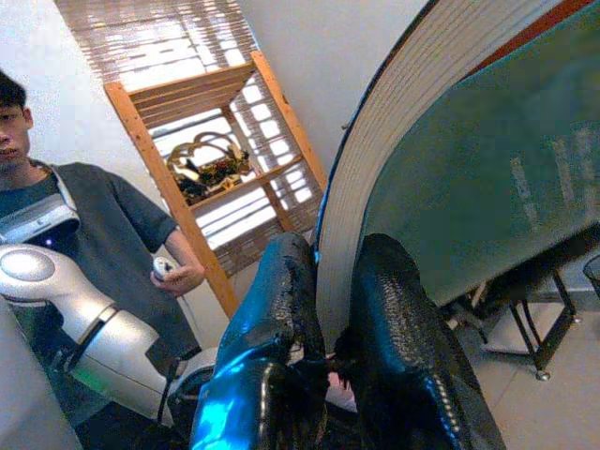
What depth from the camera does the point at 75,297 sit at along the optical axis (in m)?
0.327

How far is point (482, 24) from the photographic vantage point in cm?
6.0

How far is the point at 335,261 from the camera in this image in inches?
2.93

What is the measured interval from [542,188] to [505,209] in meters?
0.013

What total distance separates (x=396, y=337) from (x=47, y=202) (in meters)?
1.058

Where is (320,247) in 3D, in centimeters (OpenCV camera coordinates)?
(0.4, 0.5, 7.4)

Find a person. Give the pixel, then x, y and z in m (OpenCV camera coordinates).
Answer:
[85,235], at (-0.525, 0.031, 0.920)

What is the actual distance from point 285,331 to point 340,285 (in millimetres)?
18

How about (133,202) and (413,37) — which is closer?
(413,37)

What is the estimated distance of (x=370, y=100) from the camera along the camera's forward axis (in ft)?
0.214

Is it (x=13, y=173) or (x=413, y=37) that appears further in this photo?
(x=13, y=173)

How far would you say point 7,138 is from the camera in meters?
0.880

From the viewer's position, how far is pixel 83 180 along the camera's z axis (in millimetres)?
949

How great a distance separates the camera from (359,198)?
0.070 metres

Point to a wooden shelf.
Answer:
[217, 159]

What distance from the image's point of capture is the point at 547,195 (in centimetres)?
12.2

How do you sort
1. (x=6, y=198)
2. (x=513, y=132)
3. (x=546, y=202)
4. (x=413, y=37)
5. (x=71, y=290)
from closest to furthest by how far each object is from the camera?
(x=413, y=37) → (x=513, y=132) → (x=546, y=202) → (x=71, y=290) → (x=6, y=198)

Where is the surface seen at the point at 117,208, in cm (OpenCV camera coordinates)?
(-46.3, -3.7, 95.3)
